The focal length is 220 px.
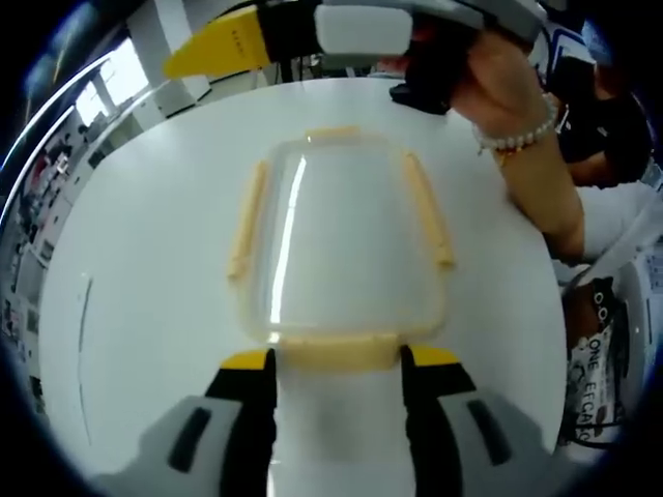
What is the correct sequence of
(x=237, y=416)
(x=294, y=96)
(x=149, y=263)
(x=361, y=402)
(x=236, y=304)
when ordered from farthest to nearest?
1. (x=294, y=96)
2. (x=149, y=263)
3. (x=236, y=304)
4. (x=361, y=402)
5. (x=237, y=416)

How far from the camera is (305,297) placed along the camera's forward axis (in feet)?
0.452

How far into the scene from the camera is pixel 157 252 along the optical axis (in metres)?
0.167

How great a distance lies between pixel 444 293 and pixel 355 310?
61 millimetres

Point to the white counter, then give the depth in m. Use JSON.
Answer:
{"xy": [155, 268], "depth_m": 0.158}

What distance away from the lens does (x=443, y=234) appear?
0.153 m

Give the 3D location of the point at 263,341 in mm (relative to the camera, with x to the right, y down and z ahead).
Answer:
(-46, 59, 124)

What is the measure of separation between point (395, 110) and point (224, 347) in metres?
0.334

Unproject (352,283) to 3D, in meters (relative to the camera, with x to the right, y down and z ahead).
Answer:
(0.011, 0.023, 0.141)

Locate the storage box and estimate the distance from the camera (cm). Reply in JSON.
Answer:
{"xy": [341, 243], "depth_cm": 15.5}

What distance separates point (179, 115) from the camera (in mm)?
382

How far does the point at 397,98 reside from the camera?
10.39 inches

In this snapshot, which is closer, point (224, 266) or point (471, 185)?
point (224, 266)

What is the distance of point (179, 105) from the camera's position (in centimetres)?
225.9

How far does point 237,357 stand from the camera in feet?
0.275

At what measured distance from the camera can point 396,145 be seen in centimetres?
21.0

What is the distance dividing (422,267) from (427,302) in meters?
0.025

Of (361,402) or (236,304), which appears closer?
(361,402)

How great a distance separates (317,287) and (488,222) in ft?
0.507
